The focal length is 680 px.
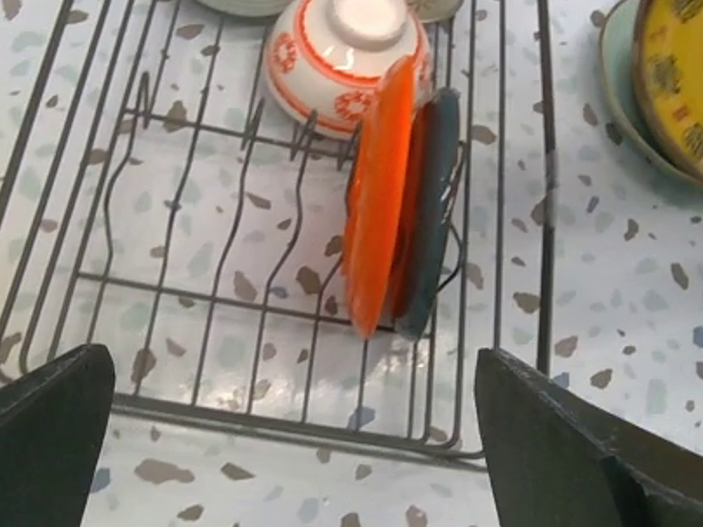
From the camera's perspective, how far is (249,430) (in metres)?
0.381

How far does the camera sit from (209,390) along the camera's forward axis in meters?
0.383

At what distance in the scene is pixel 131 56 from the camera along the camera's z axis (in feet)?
1.459

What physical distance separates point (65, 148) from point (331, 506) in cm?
26.6

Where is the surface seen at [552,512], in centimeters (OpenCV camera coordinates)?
(2.9, 3.7, 10.1)

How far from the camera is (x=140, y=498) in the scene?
0.355 metres

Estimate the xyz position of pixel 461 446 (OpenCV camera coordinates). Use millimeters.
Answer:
(66, 109, 410)

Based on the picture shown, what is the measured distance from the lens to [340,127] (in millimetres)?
424

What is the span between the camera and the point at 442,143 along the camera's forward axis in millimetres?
323

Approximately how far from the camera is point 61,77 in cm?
42.7

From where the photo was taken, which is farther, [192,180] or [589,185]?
[589,185]

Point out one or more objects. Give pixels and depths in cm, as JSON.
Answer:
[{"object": "dish rack", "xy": [197, 291], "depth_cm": 40.2}, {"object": "grey-green plate", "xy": [615, 73], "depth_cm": 52.0}]

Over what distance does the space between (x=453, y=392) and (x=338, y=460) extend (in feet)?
0.275

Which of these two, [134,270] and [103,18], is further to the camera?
[103,18]

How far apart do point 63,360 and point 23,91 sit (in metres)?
0.351

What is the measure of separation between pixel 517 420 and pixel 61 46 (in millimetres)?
421

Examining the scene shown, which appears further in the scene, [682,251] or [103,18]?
[682,251]

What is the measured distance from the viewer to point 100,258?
39.4cm
